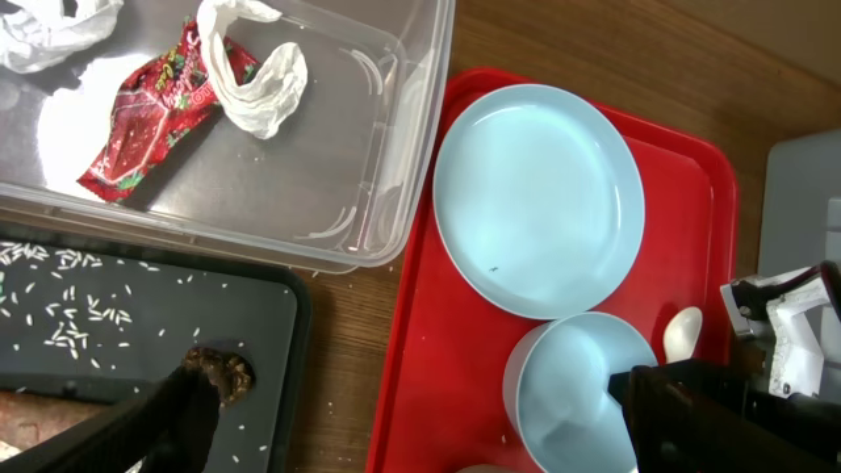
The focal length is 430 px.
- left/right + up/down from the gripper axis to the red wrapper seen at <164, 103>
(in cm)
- In the gripper's frame, pointing the fingers straight at the red wrapper seen at <164, 103> calls for a shift of 16.3 cm left and 3.1 cm up.
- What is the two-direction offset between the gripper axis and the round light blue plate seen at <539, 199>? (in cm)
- To center the round light blue plate seen at <539, 199> on the tool axis, the gripper moves 9.7 cm right and 5.3 cm down.
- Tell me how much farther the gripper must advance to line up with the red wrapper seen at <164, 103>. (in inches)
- Depth-wise, along the approach, the red wrapper seen at <164, 103> lies in front of the fingers by 8.2 in.
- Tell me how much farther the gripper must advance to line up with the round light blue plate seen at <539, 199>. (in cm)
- Moving straight along its axis, the tool tip reaches the level of the round light blue plate seen at <539, 199> after 25.8 cm.
